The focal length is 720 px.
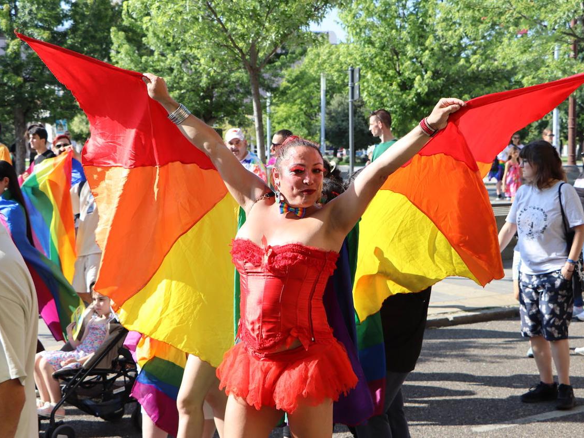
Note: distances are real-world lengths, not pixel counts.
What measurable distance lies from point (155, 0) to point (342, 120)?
41958 mm

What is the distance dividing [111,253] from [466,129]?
2.10 m

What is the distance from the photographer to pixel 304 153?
3.13 m

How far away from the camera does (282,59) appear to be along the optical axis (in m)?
25.3

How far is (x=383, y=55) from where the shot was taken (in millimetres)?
30210

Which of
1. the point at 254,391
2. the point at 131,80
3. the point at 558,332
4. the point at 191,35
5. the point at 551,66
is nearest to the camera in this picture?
the point at 254,391

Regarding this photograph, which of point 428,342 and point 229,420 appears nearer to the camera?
point 229,420

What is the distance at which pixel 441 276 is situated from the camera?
415cm

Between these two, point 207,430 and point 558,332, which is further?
point 558,332

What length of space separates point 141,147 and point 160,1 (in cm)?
1125

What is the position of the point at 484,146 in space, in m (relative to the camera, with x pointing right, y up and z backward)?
(1.11, 0.42, -4.17)

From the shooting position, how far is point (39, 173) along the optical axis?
7.99 meters

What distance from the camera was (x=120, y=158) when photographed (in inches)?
156

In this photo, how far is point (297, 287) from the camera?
3.02 metres

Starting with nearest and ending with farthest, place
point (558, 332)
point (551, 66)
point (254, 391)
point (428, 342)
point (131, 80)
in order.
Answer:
point (254, 391), point (131, 80), point (558, 332), point (428, 342), point (551, 66)

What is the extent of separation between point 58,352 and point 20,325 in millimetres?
3263

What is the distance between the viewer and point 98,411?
16.5 ft

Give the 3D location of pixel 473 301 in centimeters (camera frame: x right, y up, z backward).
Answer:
(237, -108, -938)

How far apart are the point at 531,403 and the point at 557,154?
1985 mm

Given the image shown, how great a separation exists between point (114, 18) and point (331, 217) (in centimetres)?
2993

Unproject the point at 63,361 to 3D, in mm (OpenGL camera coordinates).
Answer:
(-1665, -1039, -5203)

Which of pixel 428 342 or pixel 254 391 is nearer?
pixel 254 391

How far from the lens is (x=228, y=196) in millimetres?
4247
